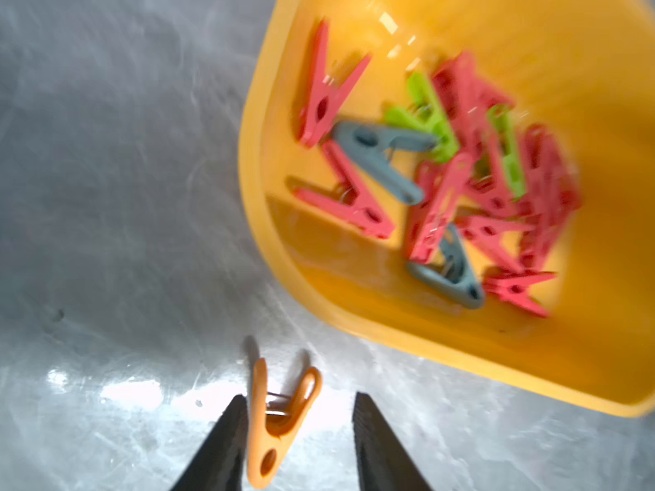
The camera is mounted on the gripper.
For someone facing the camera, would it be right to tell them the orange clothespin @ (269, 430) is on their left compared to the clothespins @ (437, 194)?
No

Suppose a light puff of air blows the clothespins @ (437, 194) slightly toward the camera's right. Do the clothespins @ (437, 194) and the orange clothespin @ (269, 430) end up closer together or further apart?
Further apart

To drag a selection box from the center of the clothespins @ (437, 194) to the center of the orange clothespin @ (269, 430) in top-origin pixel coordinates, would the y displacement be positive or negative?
Positive

